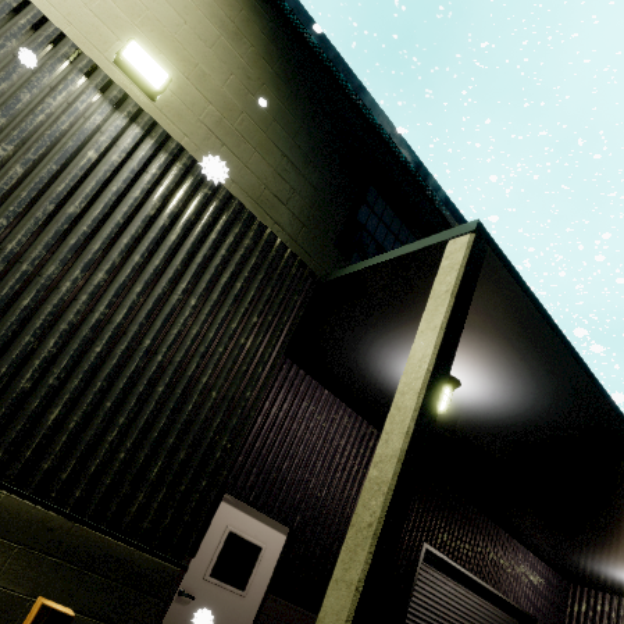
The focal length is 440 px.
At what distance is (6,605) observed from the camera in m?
2.84

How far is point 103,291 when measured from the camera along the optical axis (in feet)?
12.3

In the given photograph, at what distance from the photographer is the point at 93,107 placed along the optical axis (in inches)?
159

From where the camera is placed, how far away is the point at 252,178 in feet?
16.7

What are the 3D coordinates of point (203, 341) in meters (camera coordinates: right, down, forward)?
(-1.09, 0.30, 4.31)

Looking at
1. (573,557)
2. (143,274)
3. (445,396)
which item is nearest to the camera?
(143,274)

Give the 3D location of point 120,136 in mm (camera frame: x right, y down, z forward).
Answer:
(-1799, -1612, 4146)

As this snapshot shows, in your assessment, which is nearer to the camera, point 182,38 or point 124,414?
point 124,414

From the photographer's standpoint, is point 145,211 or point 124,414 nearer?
point 124,414

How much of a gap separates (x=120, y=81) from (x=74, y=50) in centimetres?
43

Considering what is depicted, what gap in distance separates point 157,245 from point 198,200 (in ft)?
2.28

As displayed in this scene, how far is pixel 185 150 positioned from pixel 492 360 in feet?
13.5

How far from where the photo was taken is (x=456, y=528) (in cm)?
966

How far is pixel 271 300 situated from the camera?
4959 millimetres

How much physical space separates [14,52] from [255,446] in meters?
5.49

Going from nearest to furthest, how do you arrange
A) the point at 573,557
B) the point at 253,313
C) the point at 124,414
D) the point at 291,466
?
the point at 124,414 → the point at 253,313 → the point at 291,466 → the point at 573,557

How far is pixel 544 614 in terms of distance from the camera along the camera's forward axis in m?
11.4

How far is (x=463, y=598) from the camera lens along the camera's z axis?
9882 mm

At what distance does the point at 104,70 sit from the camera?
417cm

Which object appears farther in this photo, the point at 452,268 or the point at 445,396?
the point at 445,396

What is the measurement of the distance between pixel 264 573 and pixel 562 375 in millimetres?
5012

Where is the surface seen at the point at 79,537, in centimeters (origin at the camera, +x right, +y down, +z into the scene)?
(-188, 182, 324)

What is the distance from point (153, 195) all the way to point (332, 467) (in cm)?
551
